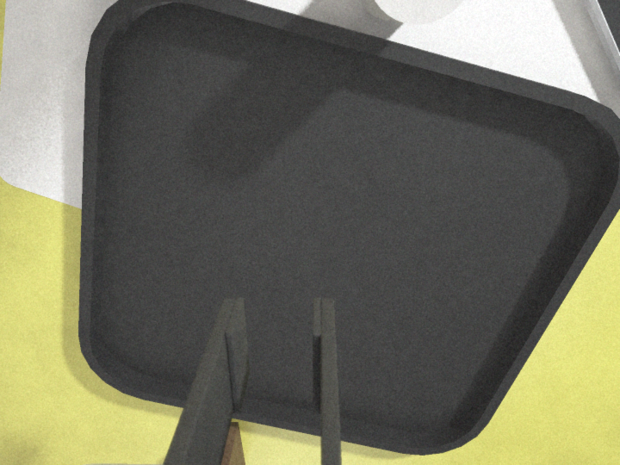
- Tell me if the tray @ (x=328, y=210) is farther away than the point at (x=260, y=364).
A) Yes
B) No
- B
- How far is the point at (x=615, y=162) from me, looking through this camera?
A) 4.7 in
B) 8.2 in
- B
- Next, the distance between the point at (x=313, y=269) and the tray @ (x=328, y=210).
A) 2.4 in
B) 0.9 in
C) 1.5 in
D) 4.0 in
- C
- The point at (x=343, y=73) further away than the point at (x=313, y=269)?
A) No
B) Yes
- A
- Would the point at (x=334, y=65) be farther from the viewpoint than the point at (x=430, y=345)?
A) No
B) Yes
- A
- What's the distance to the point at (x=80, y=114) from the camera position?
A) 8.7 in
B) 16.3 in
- A
